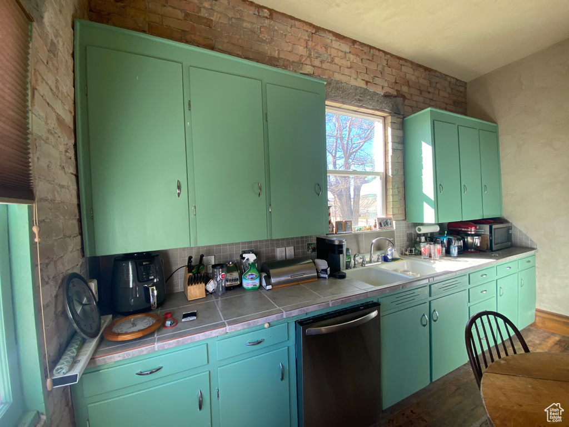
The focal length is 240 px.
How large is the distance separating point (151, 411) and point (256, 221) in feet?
3.73

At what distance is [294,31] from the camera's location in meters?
2.22

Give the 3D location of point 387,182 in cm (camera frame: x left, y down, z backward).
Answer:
(-122, -37, -285)

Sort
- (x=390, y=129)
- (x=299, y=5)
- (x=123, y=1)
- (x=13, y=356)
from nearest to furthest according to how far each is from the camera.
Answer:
(x=13, y=356) → (x=123, y=1) → (x=299, y=5) → (x=390, y=129)

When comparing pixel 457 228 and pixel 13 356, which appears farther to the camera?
pixel 457 228

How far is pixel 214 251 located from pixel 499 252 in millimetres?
3257

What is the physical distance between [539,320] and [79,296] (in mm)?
4565

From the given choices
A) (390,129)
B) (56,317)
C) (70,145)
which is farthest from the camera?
(390,129)

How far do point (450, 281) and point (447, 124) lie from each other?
68.9 inches

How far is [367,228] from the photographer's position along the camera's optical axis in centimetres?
267

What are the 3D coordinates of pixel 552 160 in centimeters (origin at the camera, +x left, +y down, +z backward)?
(-311, -61, -278)

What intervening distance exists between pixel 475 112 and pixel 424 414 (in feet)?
12.4

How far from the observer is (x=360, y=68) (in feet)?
8.43

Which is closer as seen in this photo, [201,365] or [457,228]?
[201,365]

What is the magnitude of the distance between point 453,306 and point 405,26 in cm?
268

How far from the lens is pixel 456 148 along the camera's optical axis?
2783mm

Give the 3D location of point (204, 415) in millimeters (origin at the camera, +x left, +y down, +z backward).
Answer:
(415, 1040, -1238)

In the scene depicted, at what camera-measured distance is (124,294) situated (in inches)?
54.3

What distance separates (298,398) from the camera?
1.46 m

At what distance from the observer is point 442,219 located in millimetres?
2646

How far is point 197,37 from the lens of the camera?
6.08 feet

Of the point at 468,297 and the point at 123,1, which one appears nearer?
the point at 123,1

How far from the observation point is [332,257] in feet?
7.00
